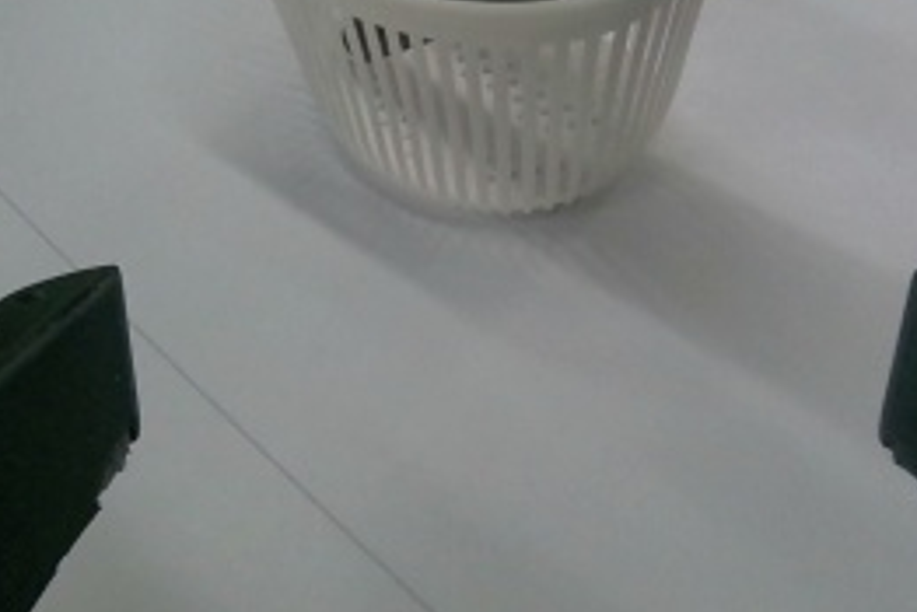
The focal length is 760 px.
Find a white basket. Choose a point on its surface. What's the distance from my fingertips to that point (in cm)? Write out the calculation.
Where the fingertips would meet: pixel (496, 298), depth: about 11.2 cm
White basket: pixel (495, 120), depth: about 20.6 cm
Ahead = object depth - fingertip depth = 20.6 - 11.2 = 9.4 cm
Right of the fingertips: about 0.7 cm
Down from the fingertips: about -4.3 cm
Straight-line distance = sqrt(ahead^2 + right^2 + down^2) = sqrt(9.4^2 + 0.7^2 + (-4.3)^2) = 10.4 cm
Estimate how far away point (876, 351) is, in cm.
21.7
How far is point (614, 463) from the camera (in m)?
0.209
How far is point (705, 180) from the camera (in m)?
0.252
